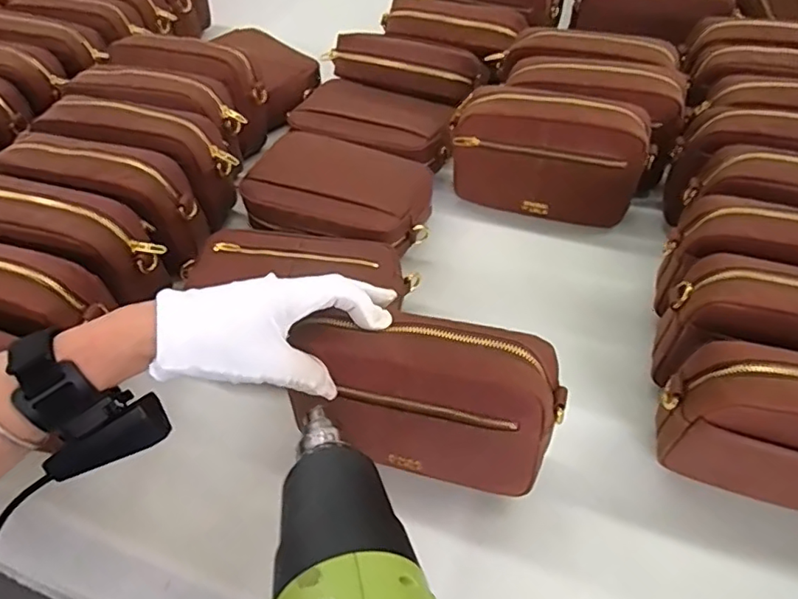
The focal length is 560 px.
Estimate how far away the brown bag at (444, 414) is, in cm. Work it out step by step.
Opposite edges: (289, 340), (566, 395)
Physical size: about 20.0 cm
Size in the image = sqrt((566 - 289)^2 + (395 - 340)^2) = 282 px
Distance = focal length * physical size / size in the image = 560 * 20.0 / 282 = 39.7 cm
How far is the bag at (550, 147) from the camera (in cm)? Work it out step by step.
Opposite edges: (450, 131), (650, 162)
Physical size: about 21.6 cm
Size in the image = sqrt((650 - 450)^2 + (162 - 131)^2) = 202 px
Distance = focal length * physical size / size in the image = 560 * 21.6 / 202 = 59.9 cm
